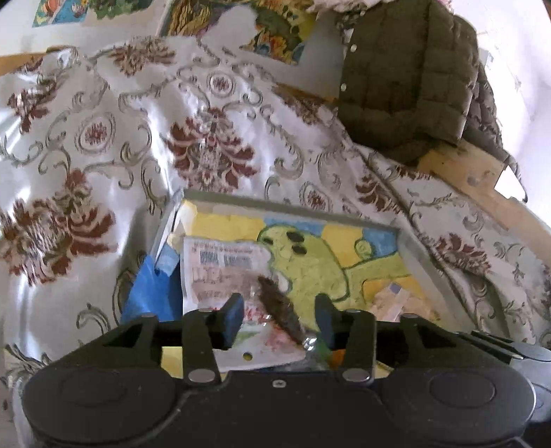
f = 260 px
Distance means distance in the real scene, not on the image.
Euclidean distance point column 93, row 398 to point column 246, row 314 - 18.7cm
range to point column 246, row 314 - 22.1cm
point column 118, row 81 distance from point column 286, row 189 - 38.3cm
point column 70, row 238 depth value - 19.8cm
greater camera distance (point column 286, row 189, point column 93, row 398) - Point column 286, row 189
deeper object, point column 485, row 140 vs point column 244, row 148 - Point column 485, row 140
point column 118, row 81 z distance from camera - 37.1cm
